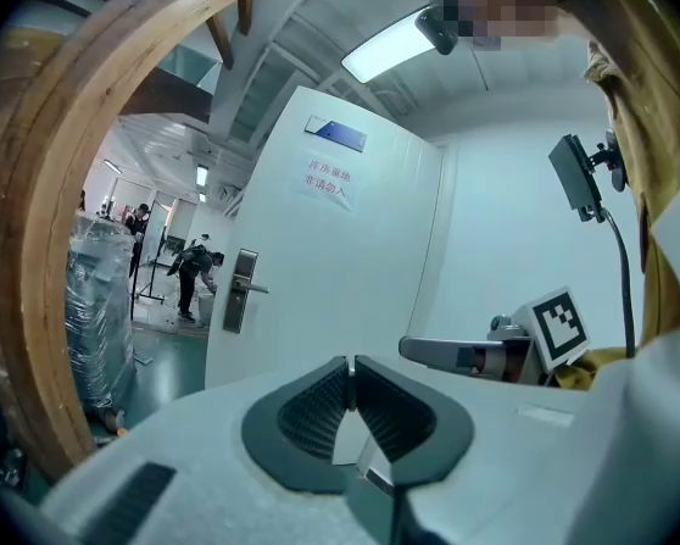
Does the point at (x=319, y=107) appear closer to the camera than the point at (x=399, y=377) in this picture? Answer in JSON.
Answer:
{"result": false}
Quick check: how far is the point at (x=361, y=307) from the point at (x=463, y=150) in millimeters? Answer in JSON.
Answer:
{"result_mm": 1031}
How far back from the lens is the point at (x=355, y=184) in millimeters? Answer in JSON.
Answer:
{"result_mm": 778}
